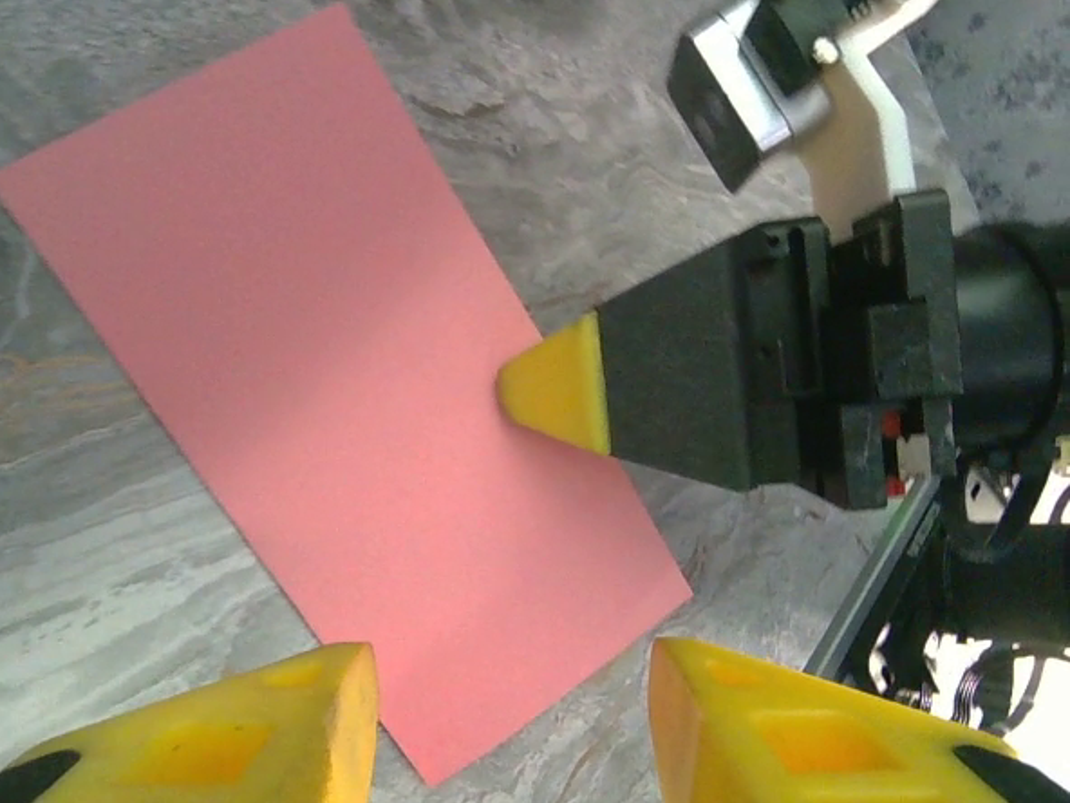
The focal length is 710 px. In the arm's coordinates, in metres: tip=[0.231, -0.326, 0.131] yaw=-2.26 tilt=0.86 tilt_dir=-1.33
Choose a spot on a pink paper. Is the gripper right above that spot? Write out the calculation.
Pink paper: pixel (264, 241)
Where the gripper would land: (263, 621)
Gap right in the picture ~ -0.008 m
Gap up in the picture ~ 0.105 m
Picture right, in the arm's axes = (cos(yaw), sin(yaw)) = (cos(-2.26), sin(-2.26)) = (-0.636, -0.772)
Picture up, in the arm's axes = (-sin(yaw), cos(yaw)) = (0.772, -0.636)
Move = gap right * picture right + gap up * picture up = -0.008 * (-0.636, -0.772) + 0.105 * (0.772, -0.636) = (0.086, -0.061) m
Goal = tip + move = (0.231, -0.326) + (0.086, -0.061) = (0.317, -0.387) m
Distance to move = sqrt(0.086**2 + (-0.061)**2) = 0.105 m
Lined up (within 0.02 m)? 0.105 >= 0.02, so no
